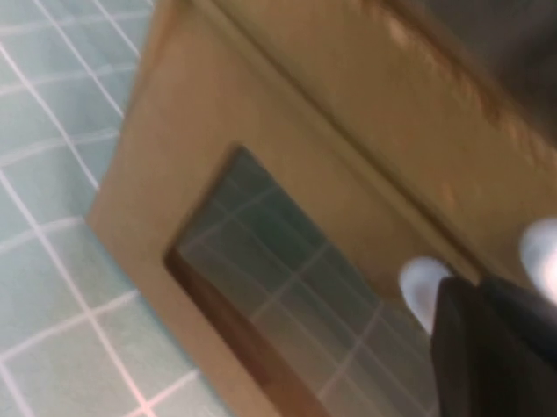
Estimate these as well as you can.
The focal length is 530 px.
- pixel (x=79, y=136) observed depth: 29.6 centimetres.
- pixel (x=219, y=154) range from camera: 17.6 centimetres.
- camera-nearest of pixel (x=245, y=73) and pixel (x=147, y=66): Pixel (x=245, y=73).
